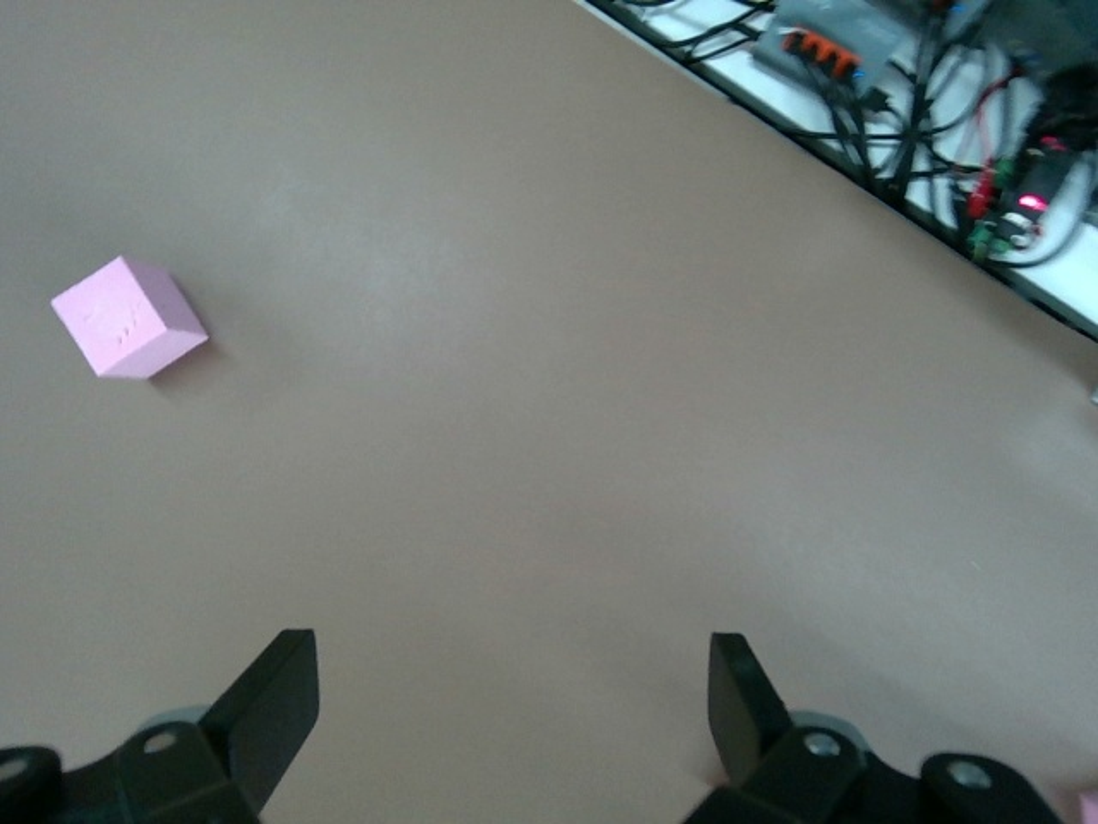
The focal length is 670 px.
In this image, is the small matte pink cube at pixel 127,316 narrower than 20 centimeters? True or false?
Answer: True
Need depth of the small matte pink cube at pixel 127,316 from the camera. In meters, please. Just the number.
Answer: 0.466
